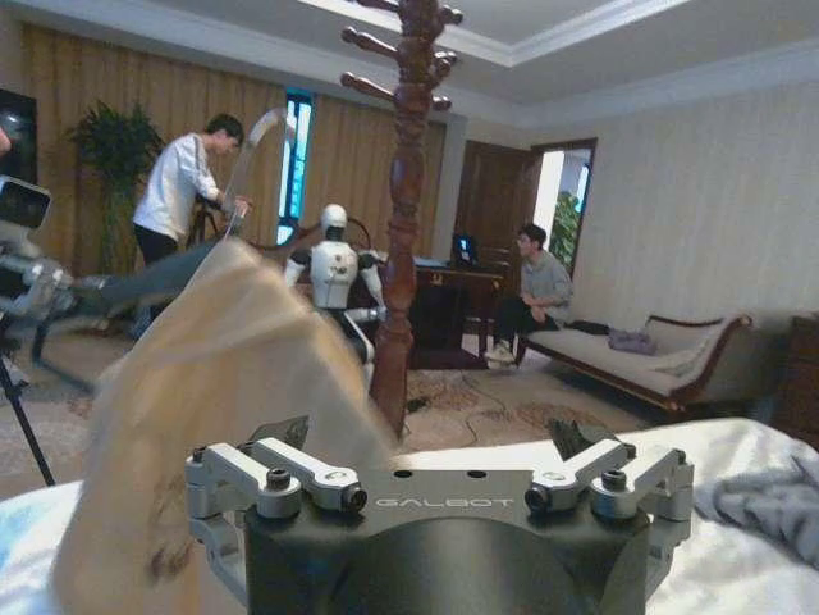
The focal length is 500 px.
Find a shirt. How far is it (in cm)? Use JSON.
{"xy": [174, 185], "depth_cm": 283.6}
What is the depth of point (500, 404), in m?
3.362
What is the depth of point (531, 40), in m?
3.843
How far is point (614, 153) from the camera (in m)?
4.416
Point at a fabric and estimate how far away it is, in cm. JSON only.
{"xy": [774, 502], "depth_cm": 86.9}
